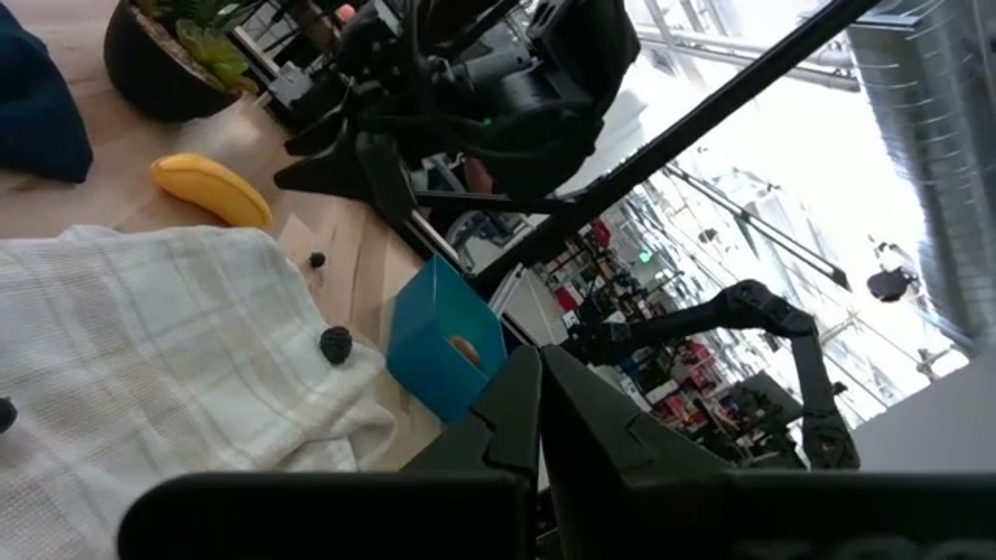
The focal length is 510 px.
Between the small dark berry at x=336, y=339 and the small potted plant, which sits closer to the robot's fingertips?
=> small dark berry
With respect to the picture, does the banana head down or up to reach the small potted plant?
=> up
Horizontally, does moving the gripper right lead away from the banana?
=> Yes.
